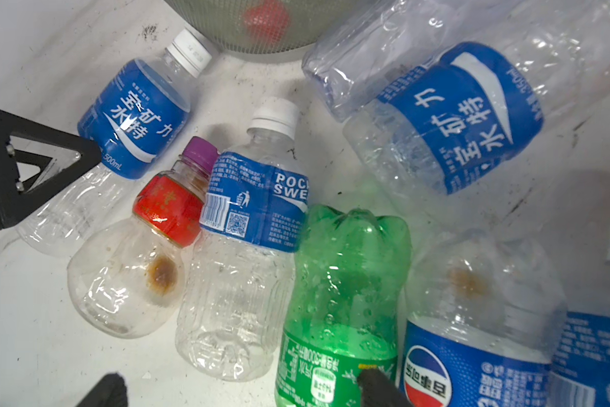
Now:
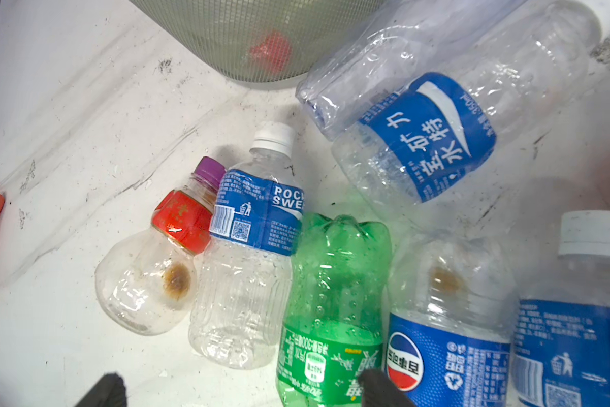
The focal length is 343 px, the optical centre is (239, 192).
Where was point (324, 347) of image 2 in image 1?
[334, 363]
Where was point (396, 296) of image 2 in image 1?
[416, 304]
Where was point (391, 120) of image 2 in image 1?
[420, 98]
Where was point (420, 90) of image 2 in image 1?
[455, 62]
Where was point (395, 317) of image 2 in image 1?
[416, 327]
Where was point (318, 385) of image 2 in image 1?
[326, 406]
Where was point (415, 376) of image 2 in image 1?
[441, 399]
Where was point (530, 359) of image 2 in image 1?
[577, 383]
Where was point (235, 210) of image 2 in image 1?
[231, 200]
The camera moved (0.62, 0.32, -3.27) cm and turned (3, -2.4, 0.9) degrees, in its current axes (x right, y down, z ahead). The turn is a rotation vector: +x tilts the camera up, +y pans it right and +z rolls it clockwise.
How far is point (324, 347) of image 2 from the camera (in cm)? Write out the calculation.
Match in image 1: (334, 363)
Lens distortion: small, but non-square pixels can throw off triangulation
Depth ≈ 19.3 cm
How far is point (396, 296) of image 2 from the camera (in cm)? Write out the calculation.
Match in image 1: (416, 304)
Lens distortion: small, but non-square pixels can throw off triangulation
Depth ≈ 19.1 cm
